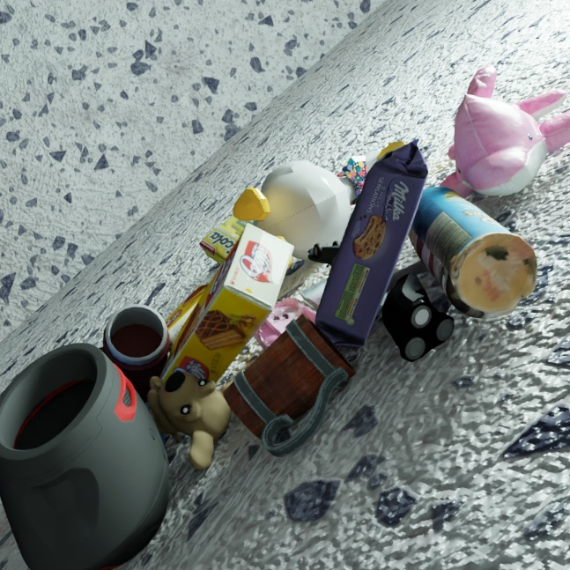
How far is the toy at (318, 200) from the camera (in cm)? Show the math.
Edge pixels: (233, 216), (405, 144)
True size across the line of sight: about 26.9 cm
Size in pixels = sqrt((405 - 233)^2 + (216 - 144)^2) = 186 px
Focal length: about 810 px
Depth = focal length * true size / size in pixels = 810 * 26.9 / 186 = 117.1 cm
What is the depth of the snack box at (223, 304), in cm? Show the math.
Edge pixels: (277, 236), (194, 377)
True size across the line of sight: about 19.5 cm
Size in pixels = sqrt((277 - 194)^2 + (377 - 236)^2) = 164 px
Depth = focal length * true size / size in pixels = 810 * 19.5 / 164 = 96.3 cm
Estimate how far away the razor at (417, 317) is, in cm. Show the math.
Edge pixels: (394, 281), (445, 342)
True size across the line of sight: about 7.5 cm
Size in pixels = sqrt((445 - 394)^2 + (342 - 281)^2) = 80 px
Depth = focal length * true size / size in pixels = 810 * 7.5 / 80 = 75.9 cm
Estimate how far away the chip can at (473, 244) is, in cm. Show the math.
Edge pixels: (416, 211), (532, 292)
True size across the line of sight: about 13.5 cm
Size in pixels = sqrt((532 - 416)^2 + (292 - 211)^2) = 141 px
Depth = focal length * true size / size in pixels = 810 * 13.5 / 141 = 77.6 cm
